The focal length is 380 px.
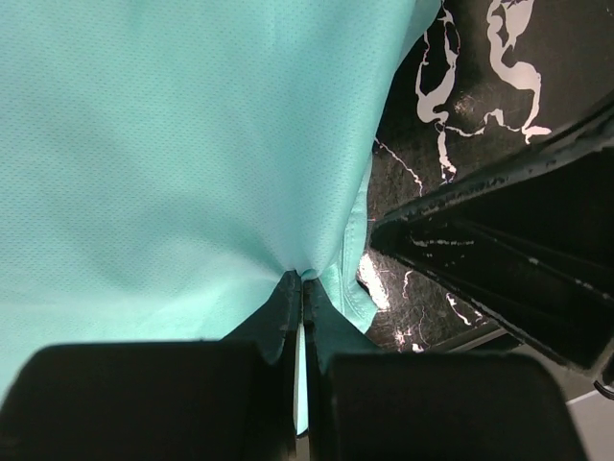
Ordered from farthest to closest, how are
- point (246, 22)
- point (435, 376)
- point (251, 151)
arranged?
point (251, 151), point (246, 22), point (435, 376)

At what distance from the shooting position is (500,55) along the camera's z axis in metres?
0.17

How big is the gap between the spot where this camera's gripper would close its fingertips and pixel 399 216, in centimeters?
4.5

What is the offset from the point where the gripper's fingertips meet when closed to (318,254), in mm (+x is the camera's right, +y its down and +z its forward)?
(6, -11, 0)

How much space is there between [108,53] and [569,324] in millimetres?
174

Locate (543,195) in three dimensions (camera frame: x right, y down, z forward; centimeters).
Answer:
(6.4, -1.1, 10.1)

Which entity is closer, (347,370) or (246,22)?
(347,370)

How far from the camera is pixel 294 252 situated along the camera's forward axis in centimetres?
15.6

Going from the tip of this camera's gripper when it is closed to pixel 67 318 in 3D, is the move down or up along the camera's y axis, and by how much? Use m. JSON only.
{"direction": "down", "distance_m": 0.023}

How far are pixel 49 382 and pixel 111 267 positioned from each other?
15.3 cm

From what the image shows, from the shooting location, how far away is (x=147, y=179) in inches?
6.09

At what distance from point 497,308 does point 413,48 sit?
0.12 m

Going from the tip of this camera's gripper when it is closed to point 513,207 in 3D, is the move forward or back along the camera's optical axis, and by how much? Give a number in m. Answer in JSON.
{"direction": "back", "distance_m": 0.042}

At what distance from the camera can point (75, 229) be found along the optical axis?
159mm

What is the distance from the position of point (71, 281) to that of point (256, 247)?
8.8cm

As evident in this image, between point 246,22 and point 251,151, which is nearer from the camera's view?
point 246,22

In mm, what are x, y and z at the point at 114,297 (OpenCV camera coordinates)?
(-94, 31, 180)

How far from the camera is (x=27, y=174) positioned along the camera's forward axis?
14.7cm

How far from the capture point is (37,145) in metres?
0.14

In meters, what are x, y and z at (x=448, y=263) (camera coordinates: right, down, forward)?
(0.047, 0.010, 0.126)

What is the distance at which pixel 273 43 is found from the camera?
0.439 feet

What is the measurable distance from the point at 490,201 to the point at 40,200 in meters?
0.17

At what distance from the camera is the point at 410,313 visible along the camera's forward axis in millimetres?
256

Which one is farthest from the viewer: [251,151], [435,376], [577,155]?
[251,151]

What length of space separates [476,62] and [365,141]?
0.08m

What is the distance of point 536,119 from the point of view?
0.20m

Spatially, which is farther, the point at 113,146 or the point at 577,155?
the point at 113,146
